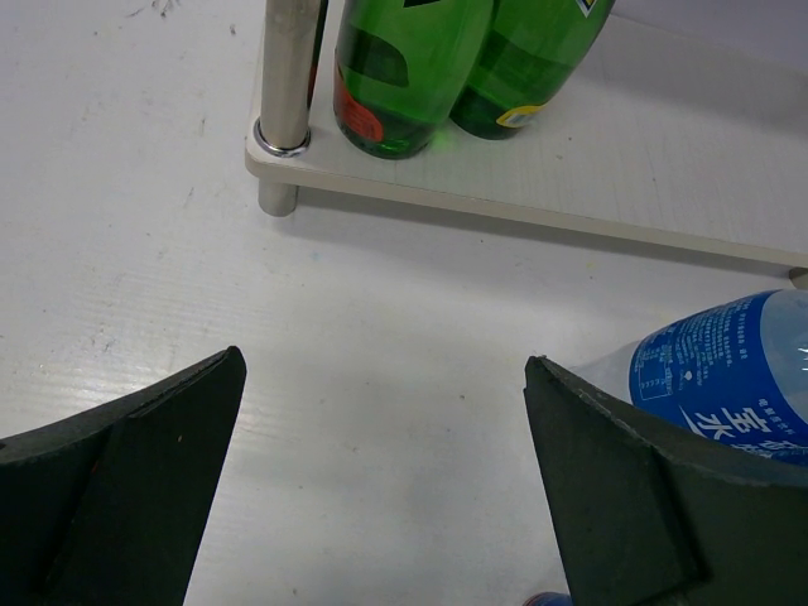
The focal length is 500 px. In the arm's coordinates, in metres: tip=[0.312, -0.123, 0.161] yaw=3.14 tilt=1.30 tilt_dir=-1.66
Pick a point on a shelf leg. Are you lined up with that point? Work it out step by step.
Shelf leg: at (287, 76)
Going straight down, the gripper lands at: (312, 436)
Gap right in the picture: about -0.040 m
Gap up in the picture: about 0.140 m
Picture right, in the arm's axes = (cos(yaw), sin(yaw)) = (cos(3.14), sin(3.14)) = (-1.000, 0.002)
Picture up, in the arm's axes = (-sin(yaw), cos(yaw)) = (-0.002, -1.000)
Move = gap right * picture right + gap up * picture up = -0.040 * (-1.000, 0.002) + 0.140 * (-0.002, -1.000) = (0.040, -0.140) m
Target = tip + move = (0.312, -0.123) + (0.040, -0.140) = (0.352, -0.263) m
Distance to move = sqrt(0.040^2 + (-0.140)^2) = 0.146 m
Lined up (within 0.02 m)? 0.146 >= 0.02, so no
